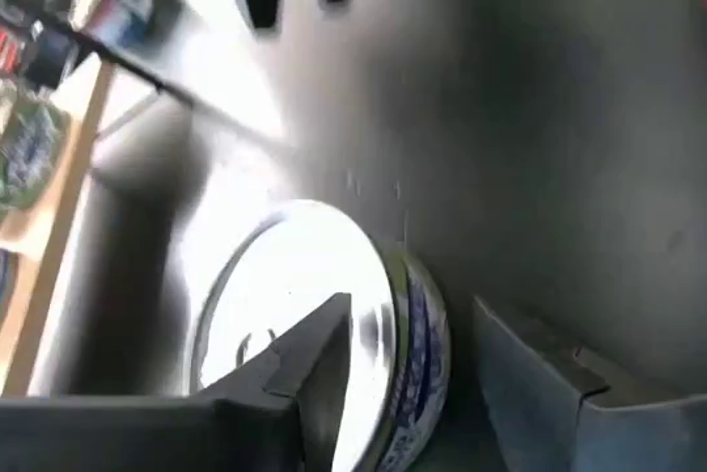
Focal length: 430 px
In the gripper's forward direction, the gap from the tips to the silver lid measures 2.0 cm.
The alignment correction needed for the silver lid in the tool frame is 3.0 cm left and 0.7 cm up.
